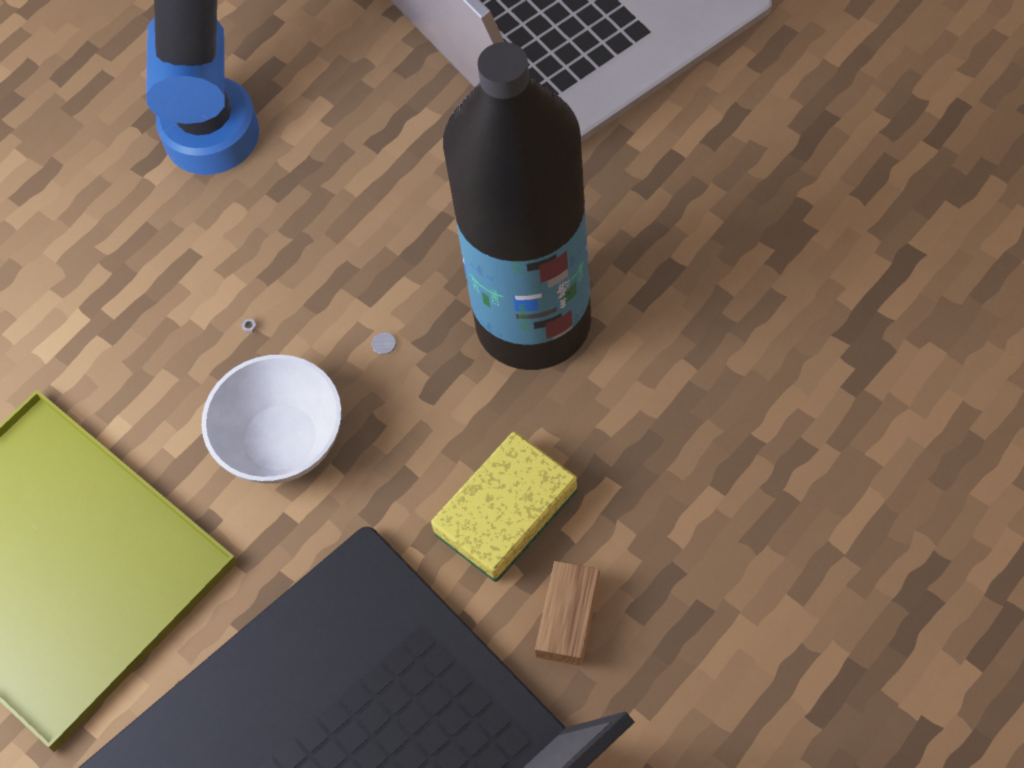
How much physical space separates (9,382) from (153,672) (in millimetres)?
266

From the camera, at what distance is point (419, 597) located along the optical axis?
3.959ft

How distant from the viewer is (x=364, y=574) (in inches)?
47.93

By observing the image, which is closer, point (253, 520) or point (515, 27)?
point (253, 520)

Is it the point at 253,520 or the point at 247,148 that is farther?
the point at 247,148

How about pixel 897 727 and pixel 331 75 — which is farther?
pixel 331 75

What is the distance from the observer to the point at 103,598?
123.2 centimetres

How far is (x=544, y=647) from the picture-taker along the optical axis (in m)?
1.18

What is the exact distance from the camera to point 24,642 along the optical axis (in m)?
1.22

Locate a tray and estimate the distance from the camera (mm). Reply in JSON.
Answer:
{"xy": [85, 570], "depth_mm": 1243}

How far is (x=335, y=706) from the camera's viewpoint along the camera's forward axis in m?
1.17

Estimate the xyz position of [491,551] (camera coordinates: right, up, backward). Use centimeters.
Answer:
(-1.4, -11.6, -120.6)

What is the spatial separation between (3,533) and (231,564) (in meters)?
0.17

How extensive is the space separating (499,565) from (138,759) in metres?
0.27

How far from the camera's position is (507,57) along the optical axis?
1041 mm

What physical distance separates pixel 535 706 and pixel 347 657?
13.3cm

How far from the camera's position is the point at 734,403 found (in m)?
1.27

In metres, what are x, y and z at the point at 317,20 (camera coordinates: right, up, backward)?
(-0.163, 0.304, -1.461)

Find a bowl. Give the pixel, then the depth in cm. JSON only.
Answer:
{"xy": [271, 419], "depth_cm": 128.7}
